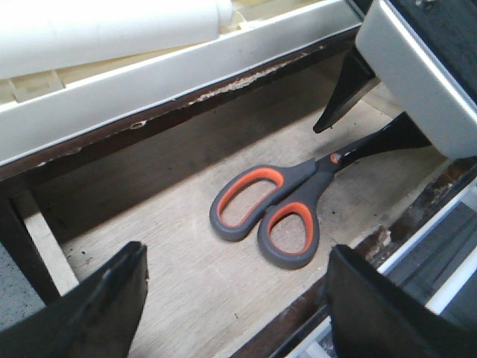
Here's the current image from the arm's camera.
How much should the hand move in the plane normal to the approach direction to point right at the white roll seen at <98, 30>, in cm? It's 6.3 cm to the left and 6.9 cm up in the gripper's frame.
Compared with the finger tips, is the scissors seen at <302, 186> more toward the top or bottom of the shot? The scissors seen at <302, 186> is closer to the top edge than the finger tips.
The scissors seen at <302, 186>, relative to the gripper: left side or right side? Should be right.
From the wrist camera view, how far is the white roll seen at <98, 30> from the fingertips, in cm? Roughly 12.5 cm.
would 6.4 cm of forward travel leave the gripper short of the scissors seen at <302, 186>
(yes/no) Yes
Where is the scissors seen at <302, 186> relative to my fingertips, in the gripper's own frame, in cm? The hand-frame displacement from the fingertips to the scissors seen at <302, 186> is 5.0 cm to the right, 4.1 cm down and 15.6 cm forward.
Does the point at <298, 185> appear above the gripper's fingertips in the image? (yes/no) Yes.
